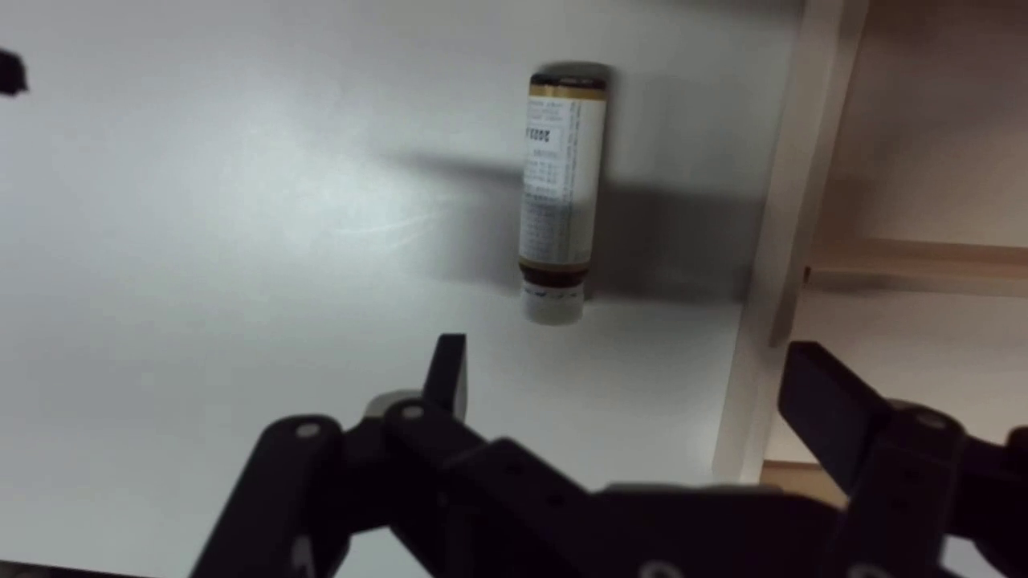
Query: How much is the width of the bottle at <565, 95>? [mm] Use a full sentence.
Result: To grasp the bottle at <565, 95>, the gripper must open about 23 millimeters.
